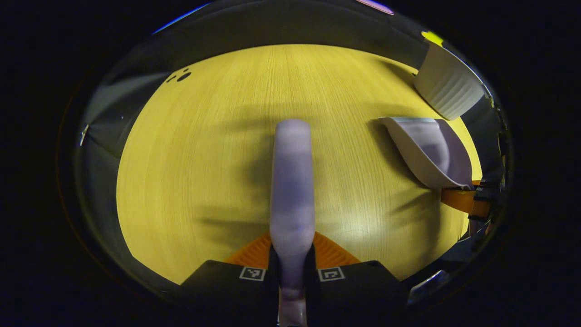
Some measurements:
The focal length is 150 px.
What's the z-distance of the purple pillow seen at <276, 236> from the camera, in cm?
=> purple pillow not visible
Say which is more distant from the camera: the surface at <307, 87> or the surface at <202, 220>.
=> the surface at <307, 87>
is the worktop seen at <199, 150> closer than 10 cm to the camera
(Y/N)
=> N
